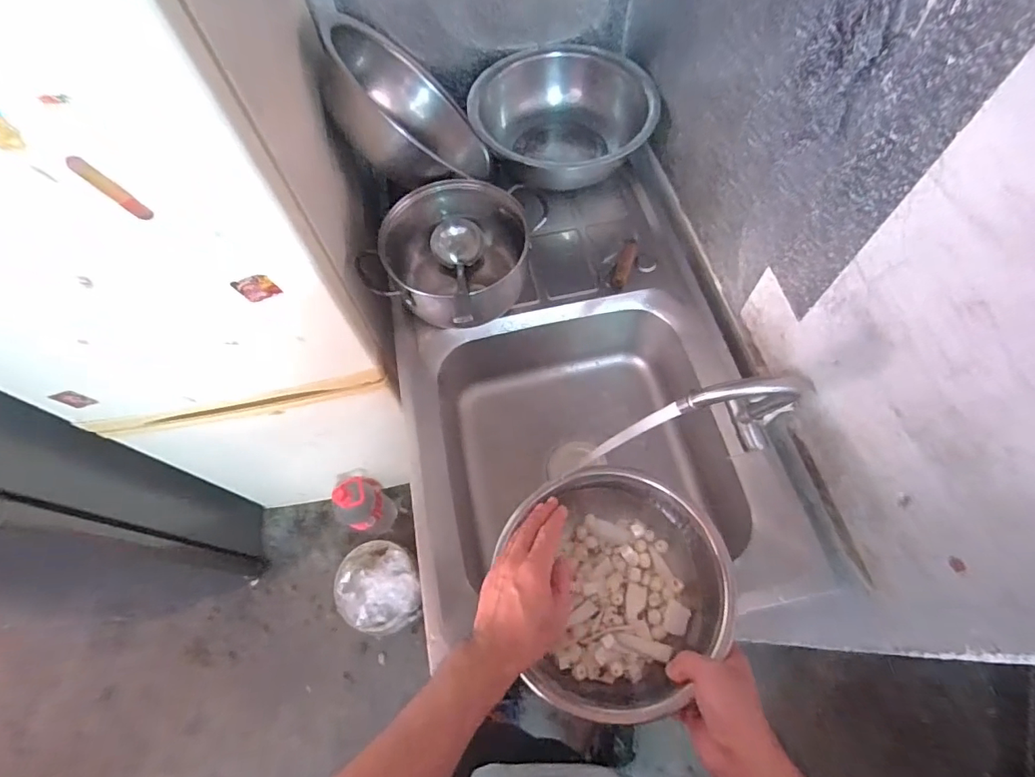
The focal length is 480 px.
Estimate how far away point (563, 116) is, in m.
0.851
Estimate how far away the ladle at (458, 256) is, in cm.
74.9
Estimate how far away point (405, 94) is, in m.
0.761
